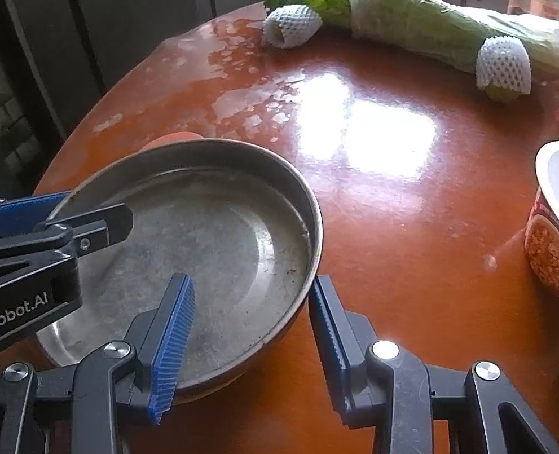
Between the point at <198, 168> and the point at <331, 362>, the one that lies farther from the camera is the point at <198, 168>.
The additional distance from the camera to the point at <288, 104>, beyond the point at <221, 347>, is 16.7 centimetres.
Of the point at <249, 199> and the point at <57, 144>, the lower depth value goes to the point at <249, 199>.
